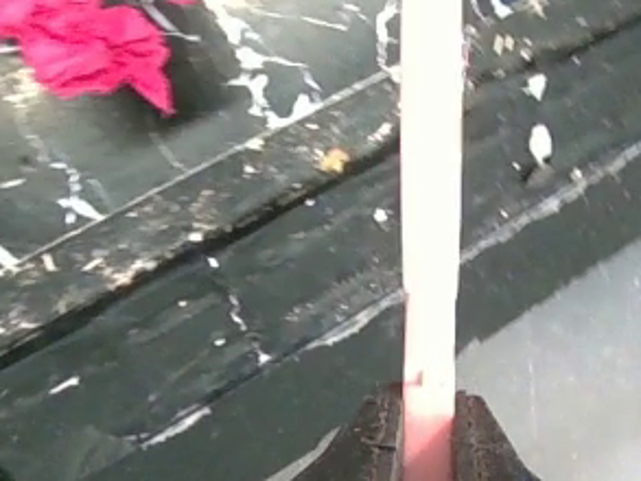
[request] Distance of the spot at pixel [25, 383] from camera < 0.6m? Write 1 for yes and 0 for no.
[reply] 1
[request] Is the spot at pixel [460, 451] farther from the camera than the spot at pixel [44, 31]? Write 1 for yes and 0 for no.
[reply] 0
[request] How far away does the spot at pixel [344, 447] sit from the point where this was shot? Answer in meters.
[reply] Approximately 0.109m.
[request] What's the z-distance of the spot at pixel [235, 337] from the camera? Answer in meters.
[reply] It's roughly 0.380m from the lens.
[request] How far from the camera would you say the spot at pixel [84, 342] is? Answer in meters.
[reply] Approximately 0.354m.
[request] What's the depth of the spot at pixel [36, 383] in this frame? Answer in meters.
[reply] Looks like 0.352m.
